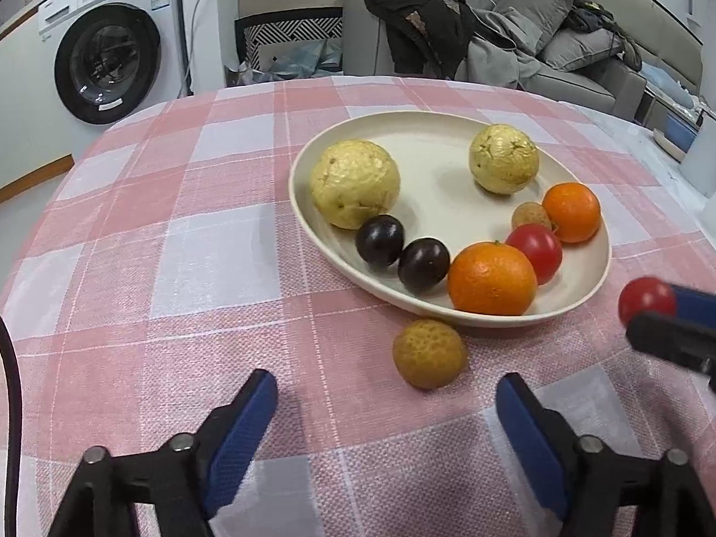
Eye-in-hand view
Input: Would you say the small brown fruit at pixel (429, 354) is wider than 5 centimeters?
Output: no
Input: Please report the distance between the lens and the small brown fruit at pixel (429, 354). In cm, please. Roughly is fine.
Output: about 12 centimeters
